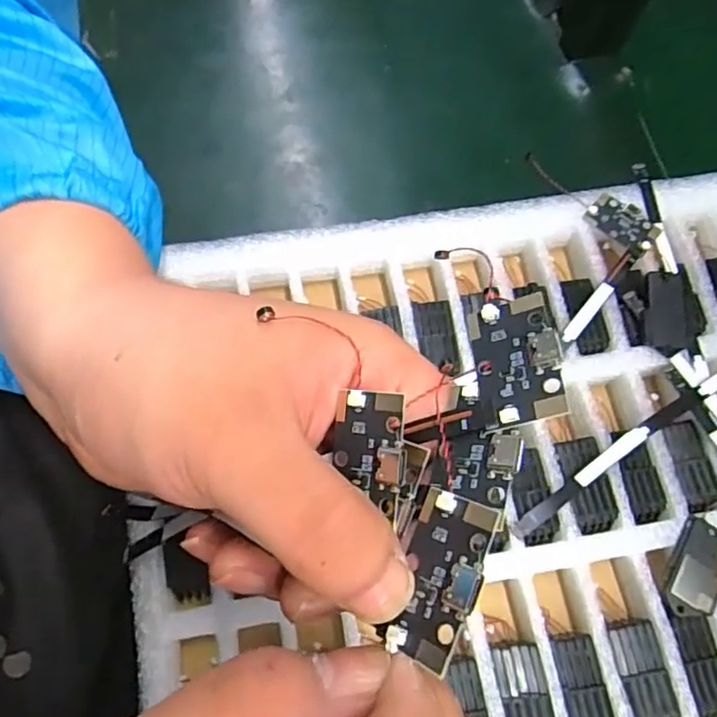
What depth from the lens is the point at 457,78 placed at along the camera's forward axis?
46.1cm

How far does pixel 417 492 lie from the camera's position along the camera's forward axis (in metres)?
0.151

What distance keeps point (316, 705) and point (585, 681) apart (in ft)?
0.546

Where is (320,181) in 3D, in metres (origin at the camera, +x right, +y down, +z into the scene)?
(-0.027, -0.124, 0.430)

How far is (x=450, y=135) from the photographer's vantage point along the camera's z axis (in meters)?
0.446

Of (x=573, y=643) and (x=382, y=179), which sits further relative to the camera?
(x=382, y=179)

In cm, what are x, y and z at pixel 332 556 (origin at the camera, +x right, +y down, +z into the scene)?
(-0.5, 4.1, 12.8)

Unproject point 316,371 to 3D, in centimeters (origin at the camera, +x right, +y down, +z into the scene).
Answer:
(-1.1, 0.3, 16.0)

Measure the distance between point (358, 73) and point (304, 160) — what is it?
0.274ft

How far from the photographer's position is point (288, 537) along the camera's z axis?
0.425 feet

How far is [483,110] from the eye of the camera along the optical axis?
45.0 centimetres

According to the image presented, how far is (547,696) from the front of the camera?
24.2 centimetres

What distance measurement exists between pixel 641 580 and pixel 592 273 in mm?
145

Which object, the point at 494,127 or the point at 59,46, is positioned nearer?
the point at 59,46

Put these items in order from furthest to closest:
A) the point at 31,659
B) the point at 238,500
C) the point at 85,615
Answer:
the point at 85,615 → the point at 31,659 → the point at 238,500

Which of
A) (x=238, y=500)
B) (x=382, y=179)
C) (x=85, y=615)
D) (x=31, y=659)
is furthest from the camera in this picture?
(x=382, y=179)

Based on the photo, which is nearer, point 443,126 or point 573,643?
point 573,643

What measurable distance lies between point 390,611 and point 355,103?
0.392 m

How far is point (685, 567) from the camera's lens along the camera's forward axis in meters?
0.257

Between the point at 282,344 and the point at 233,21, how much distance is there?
409 mm

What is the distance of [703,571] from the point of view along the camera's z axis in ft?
0.837

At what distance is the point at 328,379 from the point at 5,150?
0.141m

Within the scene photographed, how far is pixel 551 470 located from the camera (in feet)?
0.892
